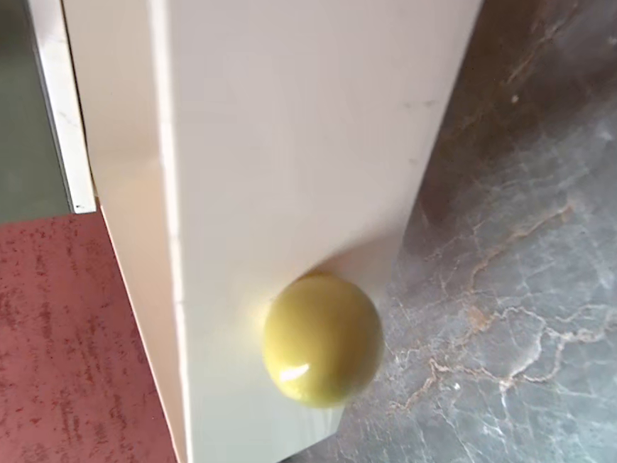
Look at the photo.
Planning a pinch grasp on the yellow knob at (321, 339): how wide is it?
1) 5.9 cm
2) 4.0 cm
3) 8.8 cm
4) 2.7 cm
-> 4)
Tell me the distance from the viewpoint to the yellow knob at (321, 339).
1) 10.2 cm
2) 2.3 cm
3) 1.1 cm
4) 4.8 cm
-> 1)
